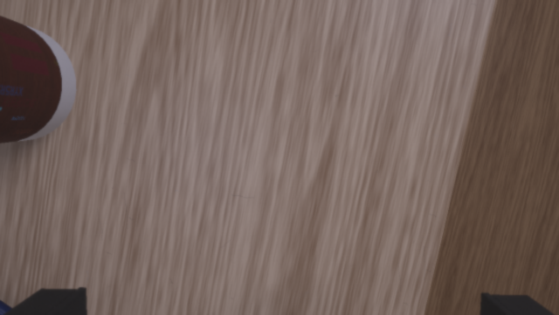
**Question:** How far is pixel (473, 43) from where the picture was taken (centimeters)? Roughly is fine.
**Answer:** Close to 22 centimeters.

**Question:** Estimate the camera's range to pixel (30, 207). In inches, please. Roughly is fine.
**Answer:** That's 8 inches.

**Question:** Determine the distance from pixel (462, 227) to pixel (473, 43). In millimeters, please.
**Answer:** They're about 780 millimeters apart.

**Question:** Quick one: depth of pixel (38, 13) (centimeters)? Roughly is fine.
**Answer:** It's about 21 centimeters away.

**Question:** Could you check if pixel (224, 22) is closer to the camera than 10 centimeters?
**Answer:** no

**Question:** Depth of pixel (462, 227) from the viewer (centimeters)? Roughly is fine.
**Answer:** About 90 centimeters from the camera.

